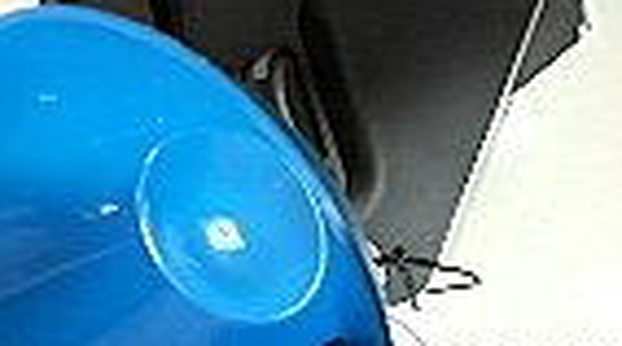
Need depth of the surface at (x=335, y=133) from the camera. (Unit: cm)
approximately 41.6 centimeters
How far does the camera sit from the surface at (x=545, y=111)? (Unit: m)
approximately 0.629 meters
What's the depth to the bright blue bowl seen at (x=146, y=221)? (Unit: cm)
approximately 19.2 centimeters
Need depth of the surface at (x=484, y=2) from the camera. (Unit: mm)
approximately 358 millimeters
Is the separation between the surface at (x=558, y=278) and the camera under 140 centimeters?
yes
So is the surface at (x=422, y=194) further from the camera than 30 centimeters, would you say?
yes
